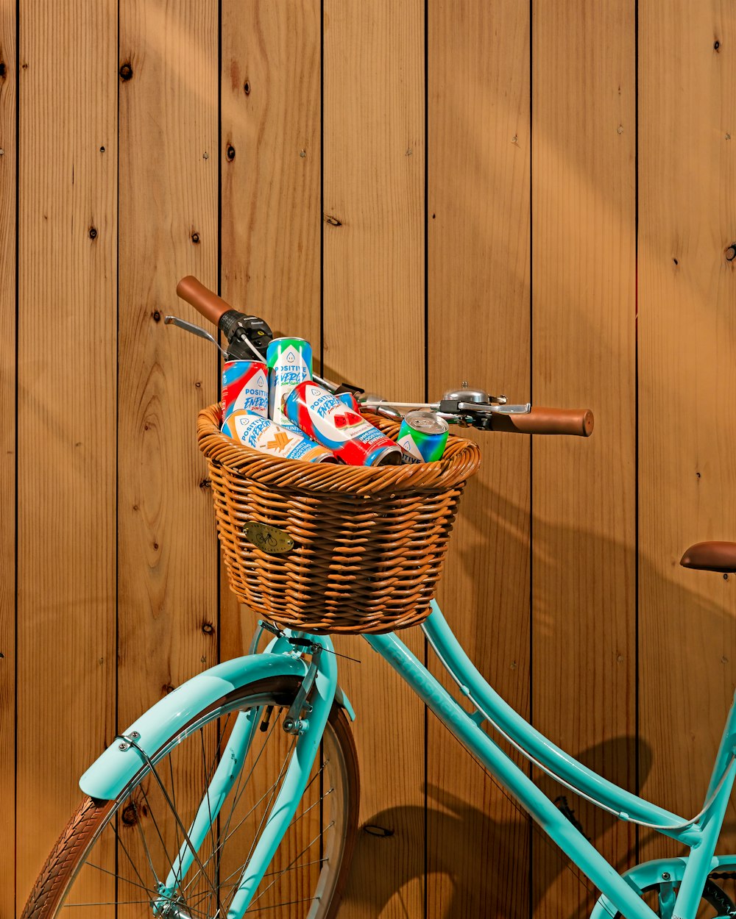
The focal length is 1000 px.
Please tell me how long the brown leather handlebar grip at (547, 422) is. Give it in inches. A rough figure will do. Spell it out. four inches
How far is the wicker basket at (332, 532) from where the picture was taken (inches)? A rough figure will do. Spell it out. forty-two inches
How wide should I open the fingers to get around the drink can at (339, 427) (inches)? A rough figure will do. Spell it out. two inches
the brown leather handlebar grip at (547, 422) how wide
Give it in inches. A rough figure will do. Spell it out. one inch
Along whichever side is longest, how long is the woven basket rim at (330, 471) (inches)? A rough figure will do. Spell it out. eleven inches
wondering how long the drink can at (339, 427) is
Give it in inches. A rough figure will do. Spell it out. six inches
